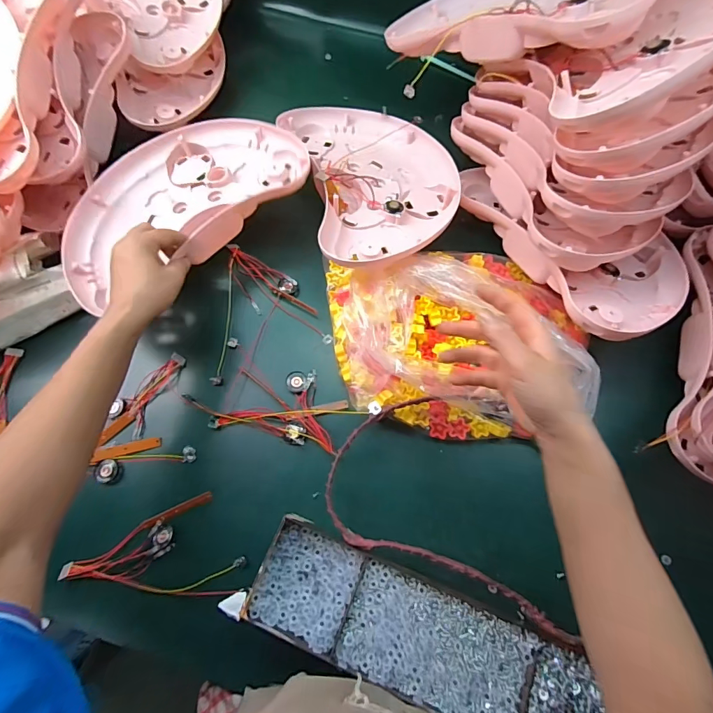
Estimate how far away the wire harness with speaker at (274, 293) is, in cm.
55.6
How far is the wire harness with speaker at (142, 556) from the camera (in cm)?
45.3
